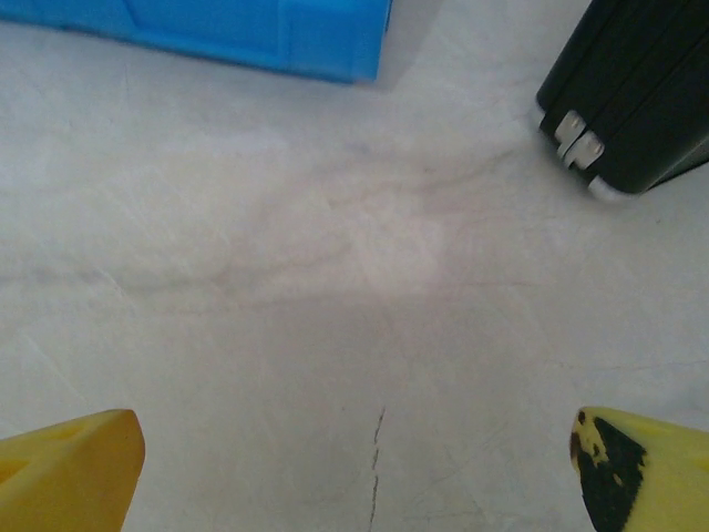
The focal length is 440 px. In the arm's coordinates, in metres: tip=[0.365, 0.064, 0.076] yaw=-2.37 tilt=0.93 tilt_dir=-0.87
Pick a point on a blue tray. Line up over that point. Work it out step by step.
Blue tray: pixel (328, 39)
Where the gripper would land: (338, 453)
Error right in the picture ≈ -0.007 m
Error up in the picture ≈ 0.158 m
Picture right, in the arm's axes = (cos(yaw), sin(yaw)) = (cos(-2.37), sin(-2.37)) = (-0.717, -0.697)
Picture up, in the arm's axes = (-sin(yaw), cos(yaw)) = (0.697, -0.717)
Move = error right · picture right + error up · picture up = -0.007 · (-0.717, -0.697) + 0.158 · (0.697, -0.717) = (0.115, -0.108) m
Goal = tip + move = (0.365, 0.064) + (0.115, -0.108) = (0.480, -0.044) m
Length of the move = √(0.115² + (-0.108)²) = 0.158 m
Lined up already (within 0.02 m)? 0.158 ≥ 0.02, so no
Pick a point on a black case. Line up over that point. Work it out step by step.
Black case: pixel (624, 94)
Where the gripper would land: (338, 453)
Error right in the picture ≈ 0.100 m
Error up in the picture ≈ 0.116 m
Picture right, in the arm's axes = (cos(yaw), sin(yaw)) = (cos(-2.37), sin(-2.37)) = (-0.717, -0.697)
Picture up, in the arm's axes = (-sin(yaw), cos(yaw)) = (0.697, -0.717)
Move = error right · picture right + error up · picture up = 0.100 · (-0.717, -0.697) + 0.116 · (0.697, -0.717) = (0.009, -0.153) m
Goal = tip + move = (0.365, 0.064) + (0.009, -0.153) = (0.374, -0.089) m
Length of the move = √(0.009² + (-0.153)²) = 0.153 m
Lined up already (within 0.02 m)? 0.153 ≥ 0.02, so no
